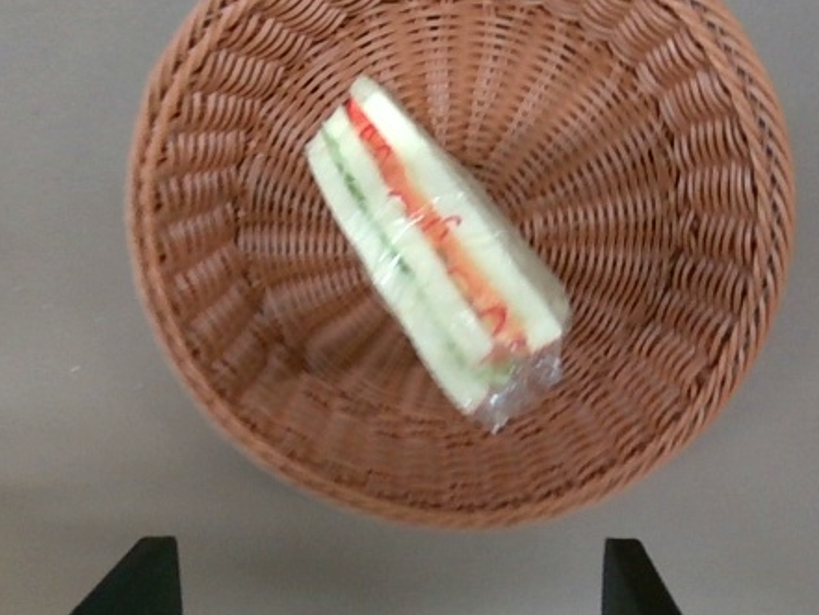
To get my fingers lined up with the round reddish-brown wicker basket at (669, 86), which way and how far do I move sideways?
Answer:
Right 110 mm.
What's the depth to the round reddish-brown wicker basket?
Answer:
317 mm.
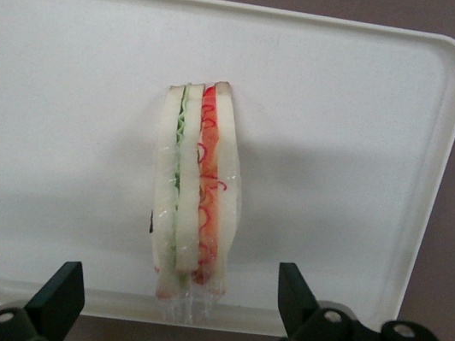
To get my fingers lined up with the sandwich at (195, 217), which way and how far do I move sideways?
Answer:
Right 5 mm.
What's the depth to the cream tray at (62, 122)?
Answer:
259 mm.
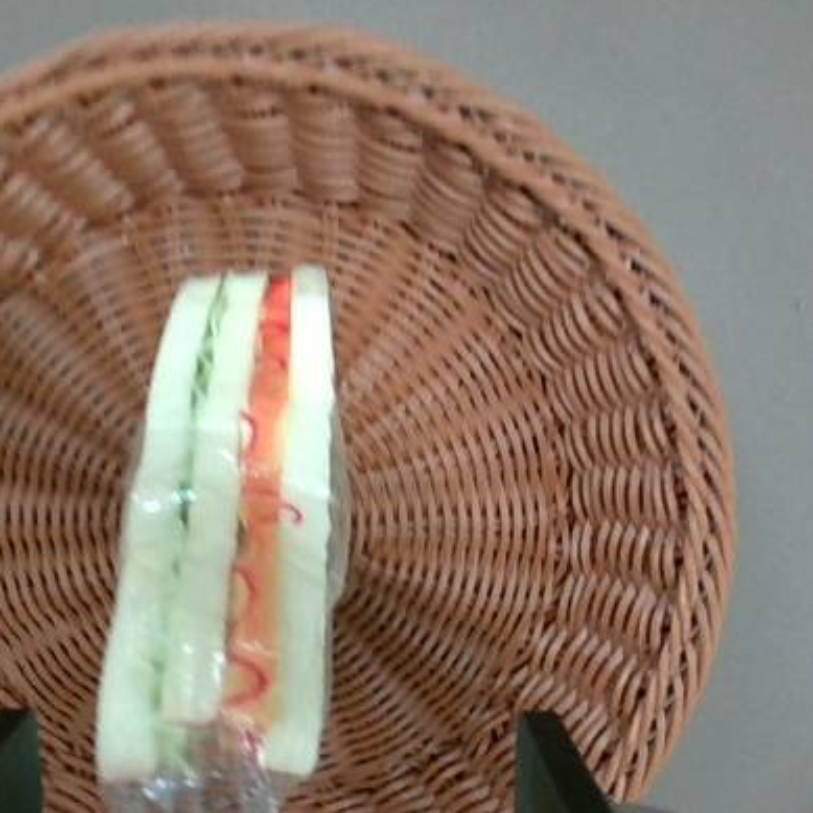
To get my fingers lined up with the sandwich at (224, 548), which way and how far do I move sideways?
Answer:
Left 16 mm.
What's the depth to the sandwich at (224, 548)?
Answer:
192 mm.
